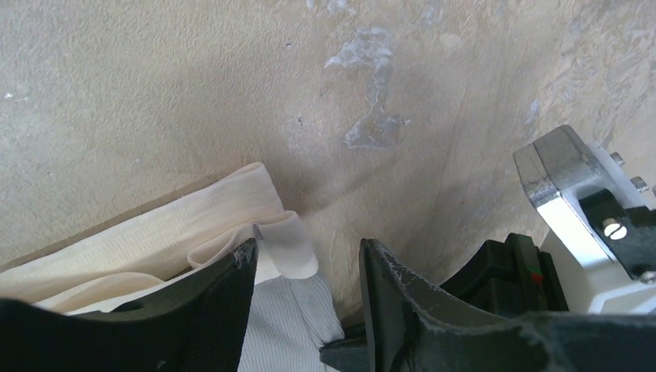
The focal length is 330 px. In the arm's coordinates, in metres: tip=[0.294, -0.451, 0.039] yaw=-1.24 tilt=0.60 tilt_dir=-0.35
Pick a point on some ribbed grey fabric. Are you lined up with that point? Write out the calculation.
Ribbed grey fabric: at (292, 318)
Going straight down, the gripper lands at: (307, 234)
Offset right in the image ≈ -0.005 m
Offset up in the image ≈ -0.058 m
Image right, in the arm's axes = (cos(yaw), sin(yaw)) = (cos(-1.24), sin(-1.24)) = (0.325, -0.946)
Image up, in the arm's axes = (-sin(yaw), cos(yaw)) = (0.946, 0.325)
Move = offset right × image right + offset up × image up = -0.005 × (0.325, -0.946) + (-0.058) × (0.946, 0.325) = (-0.056, -0.014) m
Goal = tip + move = (0.294, -0.451) + (-0.056, -0.014) = (0.238, -0.465) m
Length of the move = √((-0.056)² + (-0.014)²) = 0.058 m
Lined up (within 0.02 m)? 0.058 ≥ 0.02, so no
